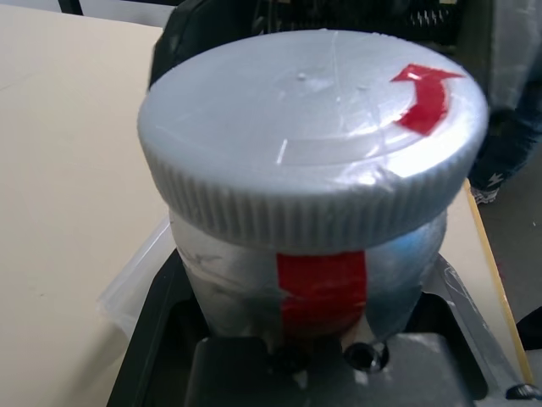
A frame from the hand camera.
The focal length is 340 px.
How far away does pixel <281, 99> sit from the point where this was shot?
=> Around 6.3 cm.
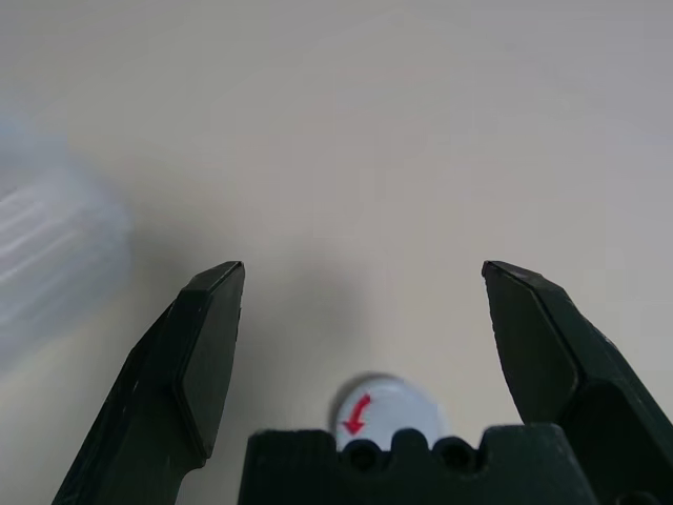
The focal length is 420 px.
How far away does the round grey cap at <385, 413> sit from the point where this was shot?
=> Around 18.5 cm.
